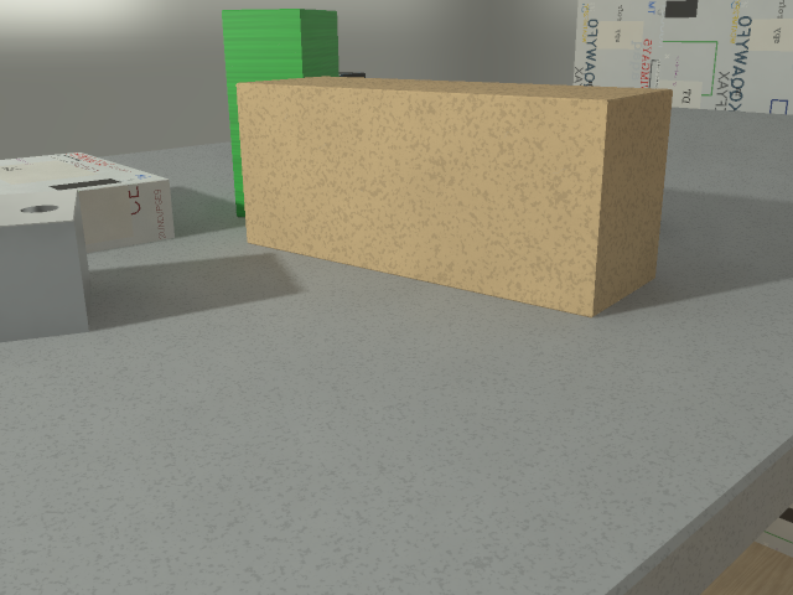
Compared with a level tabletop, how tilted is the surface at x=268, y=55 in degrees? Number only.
90

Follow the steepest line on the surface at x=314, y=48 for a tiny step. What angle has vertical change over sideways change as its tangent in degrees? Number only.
90

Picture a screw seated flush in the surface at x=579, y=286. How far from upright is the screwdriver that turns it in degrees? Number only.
90

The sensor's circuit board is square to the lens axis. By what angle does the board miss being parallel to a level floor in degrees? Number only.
72

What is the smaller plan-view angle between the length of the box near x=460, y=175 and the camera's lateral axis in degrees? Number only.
38

